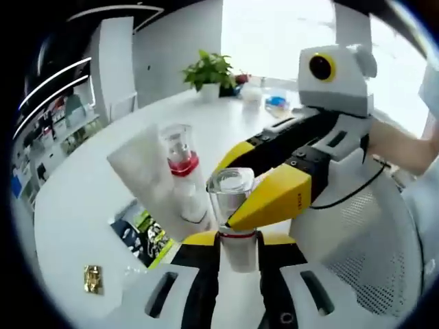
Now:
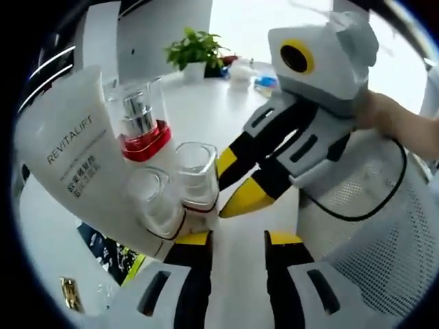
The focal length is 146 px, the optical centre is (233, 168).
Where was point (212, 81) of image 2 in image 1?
[226, 100]
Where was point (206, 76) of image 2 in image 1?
[220, 96]
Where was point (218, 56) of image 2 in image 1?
[231, 76]
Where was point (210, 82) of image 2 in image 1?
[225, 101]
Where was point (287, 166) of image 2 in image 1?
moved
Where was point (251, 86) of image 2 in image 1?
[262, 105]
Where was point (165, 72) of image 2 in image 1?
[181, 89]
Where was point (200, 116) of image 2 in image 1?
[217, 135]
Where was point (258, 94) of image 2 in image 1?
[269, 113]
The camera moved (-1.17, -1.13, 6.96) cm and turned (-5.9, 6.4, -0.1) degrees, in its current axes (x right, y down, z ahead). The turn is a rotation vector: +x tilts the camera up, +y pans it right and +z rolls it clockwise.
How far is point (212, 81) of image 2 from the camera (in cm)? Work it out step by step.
Same point in image 1: (226, 100)
Lens distortion: too large to triangulate
Depth ≈ 76.9 cm
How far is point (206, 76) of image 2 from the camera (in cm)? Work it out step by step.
Same point in image 1: (220, 96)
Lens distortion: too large to triangulate
Depth ≈ 84.1 cm
